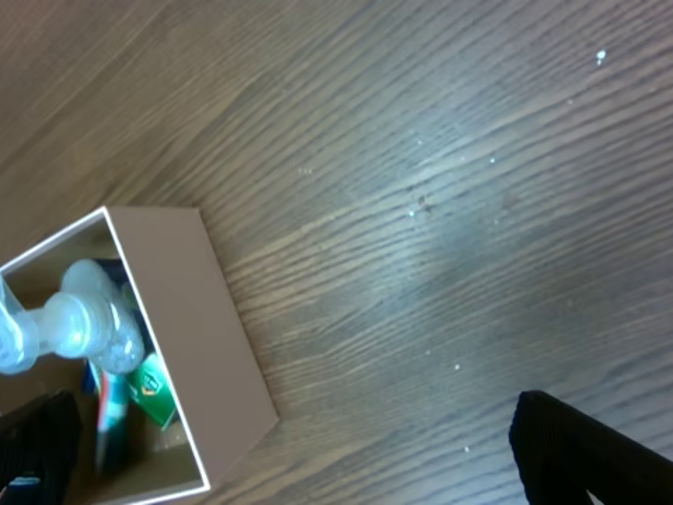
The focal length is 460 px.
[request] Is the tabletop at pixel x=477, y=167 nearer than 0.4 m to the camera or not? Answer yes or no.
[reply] yes
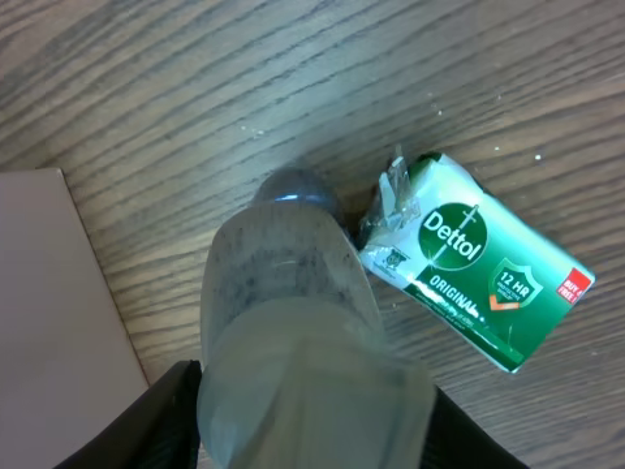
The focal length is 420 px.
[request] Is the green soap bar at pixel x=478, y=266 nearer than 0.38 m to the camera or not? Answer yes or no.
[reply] yes
